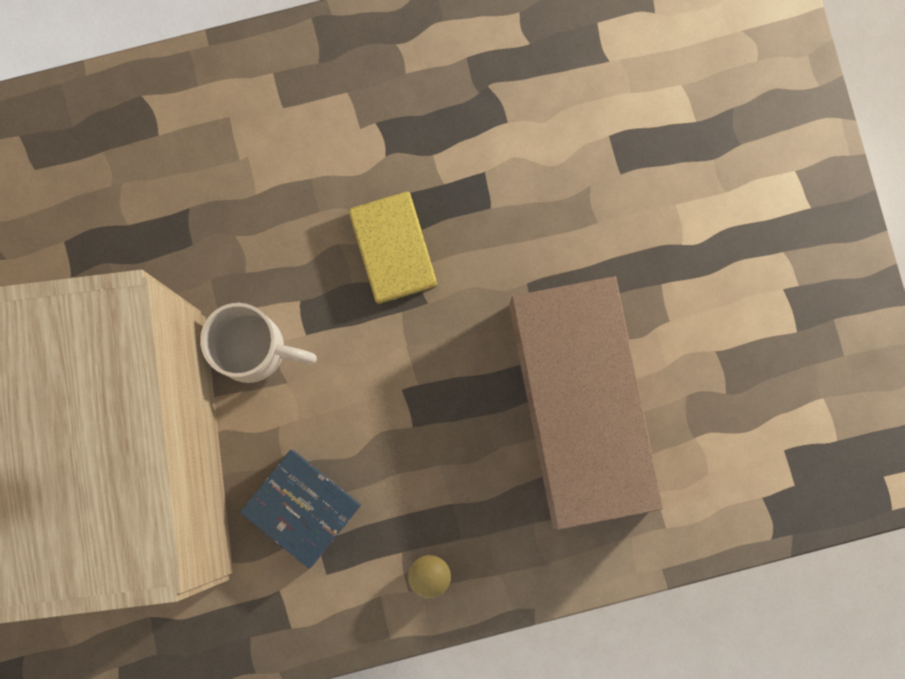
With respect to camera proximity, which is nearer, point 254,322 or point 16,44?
point 254,322

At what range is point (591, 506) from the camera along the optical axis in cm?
147.1

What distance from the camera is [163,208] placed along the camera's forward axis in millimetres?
1573

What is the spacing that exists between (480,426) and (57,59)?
1.142m

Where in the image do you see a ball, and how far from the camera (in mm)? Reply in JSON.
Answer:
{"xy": [429, 576], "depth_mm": 1502}

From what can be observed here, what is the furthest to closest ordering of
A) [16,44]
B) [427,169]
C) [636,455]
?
[16,44] → [427,169] → [636,455]

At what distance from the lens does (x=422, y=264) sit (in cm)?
154.4

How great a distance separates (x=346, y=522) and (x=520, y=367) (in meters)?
0.222

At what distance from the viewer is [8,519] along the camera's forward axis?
124.7 centimetres

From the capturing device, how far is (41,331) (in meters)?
1.260

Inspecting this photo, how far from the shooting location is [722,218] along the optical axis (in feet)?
5.162

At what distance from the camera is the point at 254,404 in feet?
5.106

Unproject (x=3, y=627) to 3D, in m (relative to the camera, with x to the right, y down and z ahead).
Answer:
(-0.424, 0.272, 1.537)

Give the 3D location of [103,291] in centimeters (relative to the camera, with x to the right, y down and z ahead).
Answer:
(-27.1, -3.7, 126.3)

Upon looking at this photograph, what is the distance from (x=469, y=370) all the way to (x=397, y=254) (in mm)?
132

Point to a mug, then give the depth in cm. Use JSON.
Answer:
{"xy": [246, 344], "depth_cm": 155.7}

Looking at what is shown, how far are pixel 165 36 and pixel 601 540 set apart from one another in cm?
119.9

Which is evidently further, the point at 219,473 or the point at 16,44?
the point at 16,44

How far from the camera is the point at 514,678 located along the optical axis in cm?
230.7
